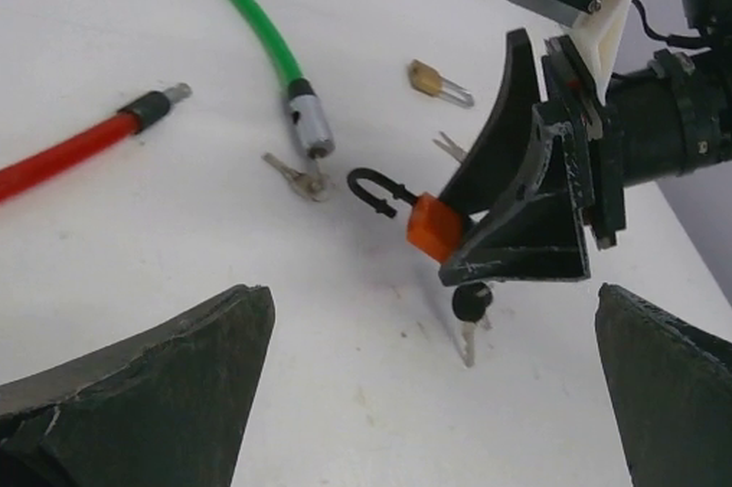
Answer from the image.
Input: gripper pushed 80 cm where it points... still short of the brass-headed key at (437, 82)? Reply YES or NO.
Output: NO
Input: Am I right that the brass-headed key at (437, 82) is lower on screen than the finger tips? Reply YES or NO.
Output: NO
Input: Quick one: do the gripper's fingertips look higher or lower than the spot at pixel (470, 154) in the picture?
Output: lower
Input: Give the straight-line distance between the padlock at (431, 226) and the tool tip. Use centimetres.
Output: 17 cm
